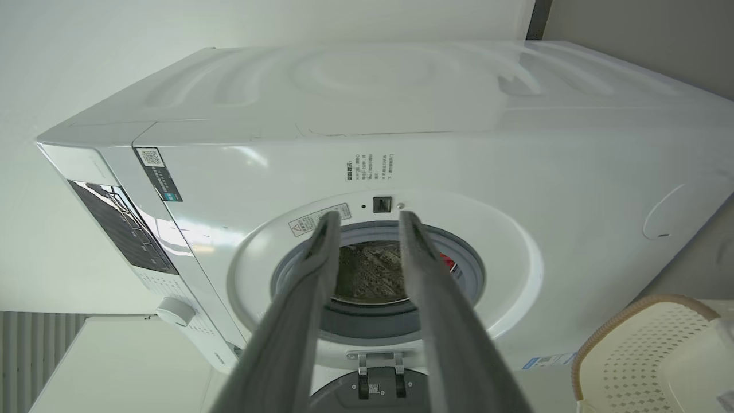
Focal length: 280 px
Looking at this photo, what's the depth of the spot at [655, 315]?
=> 35.8 cm
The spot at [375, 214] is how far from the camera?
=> 35.6 cm
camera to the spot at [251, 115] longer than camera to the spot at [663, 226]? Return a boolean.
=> false
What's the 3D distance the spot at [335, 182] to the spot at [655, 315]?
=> 45.5 cm
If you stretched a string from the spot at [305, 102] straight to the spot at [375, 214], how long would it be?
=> 16.0 cm
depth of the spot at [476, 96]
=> 35.0 cm
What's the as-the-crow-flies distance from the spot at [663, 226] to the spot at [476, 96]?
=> 31.2 cm
